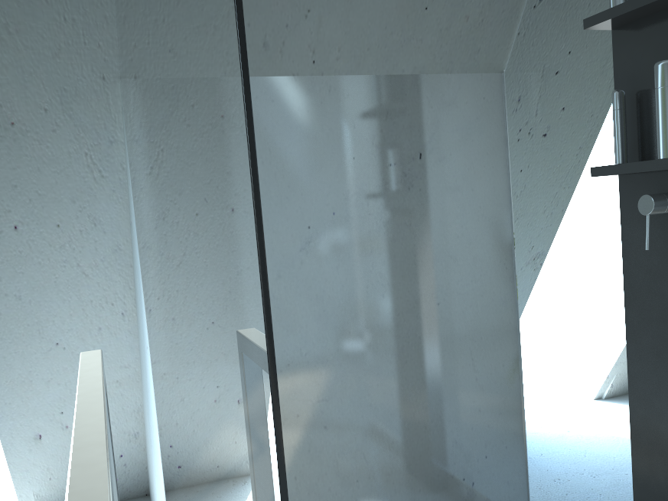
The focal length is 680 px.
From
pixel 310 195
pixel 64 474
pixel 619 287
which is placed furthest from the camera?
pixel 64 474

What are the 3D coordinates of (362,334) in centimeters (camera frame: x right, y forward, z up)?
(7, 175, -22)

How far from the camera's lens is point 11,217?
65.7 inches

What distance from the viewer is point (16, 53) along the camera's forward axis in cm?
143

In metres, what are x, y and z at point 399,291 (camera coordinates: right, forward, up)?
(0.17, 1.79, -0.11)

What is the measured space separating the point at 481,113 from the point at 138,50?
1.08 m

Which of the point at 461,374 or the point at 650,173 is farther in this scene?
the point at 461,374

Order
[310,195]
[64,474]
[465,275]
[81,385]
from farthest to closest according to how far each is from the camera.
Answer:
[64,474], [465,275], [310,195], [81,385]

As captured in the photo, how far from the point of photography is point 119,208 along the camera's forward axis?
5.74ft

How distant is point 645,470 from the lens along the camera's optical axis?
4.64 feet

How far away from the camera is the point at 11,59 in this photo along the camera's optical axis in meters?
1.44

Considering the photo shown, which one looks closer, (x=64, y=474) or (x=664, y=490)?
(x=664, y=490)

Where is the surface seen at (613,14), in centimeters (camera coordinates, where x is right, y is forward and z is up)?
(53, 129, 45)

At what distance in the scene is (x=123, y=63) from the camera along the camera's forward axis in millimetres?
1365

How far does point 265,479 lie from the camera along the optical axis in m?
0.46

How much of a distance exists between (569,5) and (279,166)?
78 centimetres

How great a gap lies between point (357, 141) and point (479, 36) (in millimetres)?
423

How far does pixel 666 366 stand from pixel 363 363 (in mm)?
723

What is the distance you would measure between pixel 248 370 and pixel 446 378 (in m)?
1.44

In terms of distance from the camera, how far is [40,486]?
7.69 ft

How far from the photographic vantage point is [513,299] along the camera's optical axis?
1905 mm

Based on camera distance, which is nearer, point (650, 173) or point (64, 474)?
point (650, 173)

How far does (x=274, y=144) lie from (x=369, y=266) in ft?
1.29
